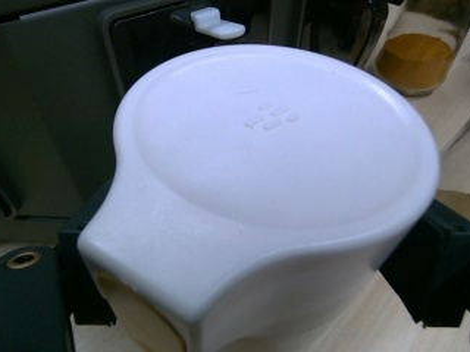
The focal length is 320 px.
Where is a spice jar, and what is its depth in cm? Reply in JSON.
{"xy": [435, 21], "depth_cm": 25.1}
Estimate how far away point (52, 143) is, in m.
0.11
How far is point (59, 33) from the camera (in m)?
0.10
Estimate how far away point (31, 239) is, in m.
0.15
